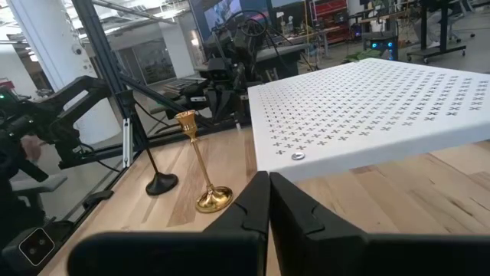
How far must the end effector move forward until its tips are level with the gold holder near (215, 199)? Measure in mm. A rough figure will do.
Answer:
264 millimeters
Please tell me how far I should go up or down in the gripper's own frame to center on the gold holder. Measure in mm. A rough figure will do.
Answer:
down 188 millimeters
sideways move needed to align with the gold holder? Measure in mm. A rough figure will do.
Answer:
left 63 millimeters
